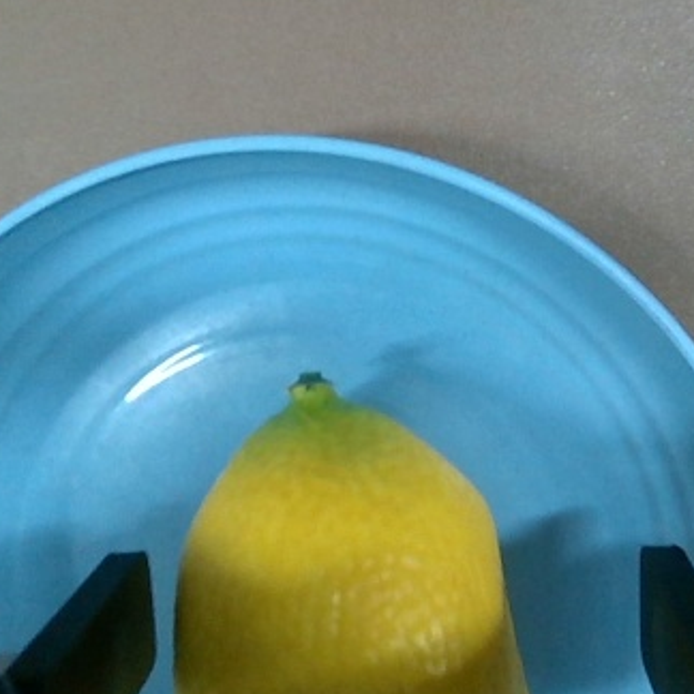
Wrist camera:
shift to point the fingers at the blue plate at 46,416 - Left by 0.077 meters, up by 0.024 meters.
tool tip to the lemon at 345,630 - 0.041 meters.
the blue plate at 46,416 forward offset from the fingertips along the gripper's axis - 0.018 meters.
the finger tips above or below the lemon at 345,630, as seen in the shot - Above.
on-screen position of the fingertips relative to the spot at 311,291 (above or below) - Below.
